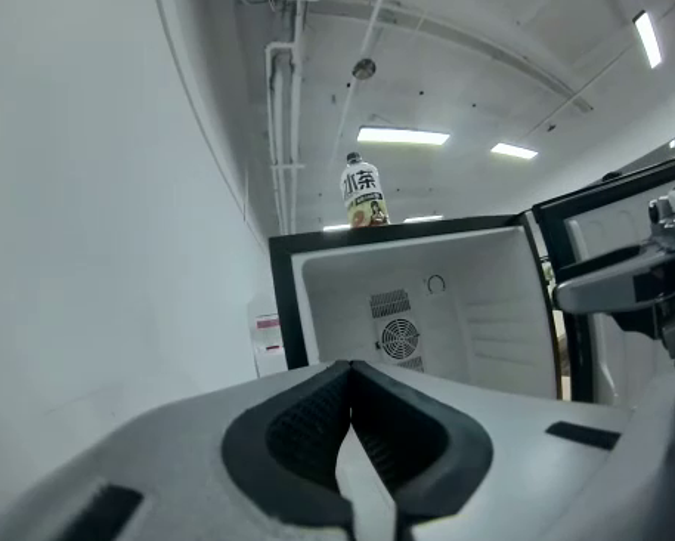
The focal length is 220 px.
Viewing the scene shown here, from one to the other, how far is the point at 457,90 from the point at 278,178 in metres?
2.842

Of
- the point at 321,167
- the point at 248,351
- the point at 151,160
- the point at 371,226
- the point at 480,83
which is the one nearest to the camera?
the point at 371,226

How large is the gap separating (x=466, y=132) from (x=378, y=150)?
1.686 meters

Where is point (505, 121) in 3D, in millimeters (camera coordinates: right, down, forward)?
(3054, -2666, 2912)

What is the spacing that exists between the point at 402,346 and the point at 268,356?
61.59 inches

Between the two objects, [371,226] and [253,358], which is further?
[253,358]

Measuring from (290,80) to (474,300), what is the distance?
6.368 ft

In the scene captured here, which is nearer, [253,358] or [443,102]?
[253,358]

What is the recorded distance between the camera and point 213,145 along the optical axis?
120.8 centimetres

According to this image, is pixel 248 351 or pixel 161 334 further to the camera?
pixel 248 351

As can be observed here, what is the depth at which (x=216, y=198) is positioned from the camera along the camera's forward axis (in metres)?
1.319

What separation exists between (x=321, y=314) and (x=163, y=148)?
814mm

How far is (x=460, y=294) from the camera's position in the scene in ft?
1.577

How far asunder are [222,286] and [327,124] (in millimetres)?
2825

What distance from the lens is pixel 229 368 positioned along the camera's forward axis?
1120 millimetres

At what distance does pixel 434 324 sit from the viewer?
46.9 cm

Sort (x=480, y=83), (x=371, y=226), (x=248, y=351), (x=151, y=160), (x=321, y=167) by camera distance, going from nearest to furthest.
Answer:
(x=371, y=226) < (x=151, y=160) < (x=248, y=351) < (x=480, y=83) < (x=321, y=167)

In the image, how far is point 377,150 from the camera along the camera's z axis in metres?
3.624

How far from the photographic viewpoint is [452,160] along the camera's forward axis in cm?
411.7

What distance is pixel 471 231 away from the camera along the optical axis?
285mm

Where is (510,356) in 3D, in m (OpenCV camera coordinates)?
(0.338, 0.178, 0.360)

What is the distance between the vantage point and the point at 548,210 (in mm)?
257

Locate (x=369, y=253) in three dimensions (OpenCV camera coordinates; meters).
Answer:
(0.038, -0.020, 0.261)
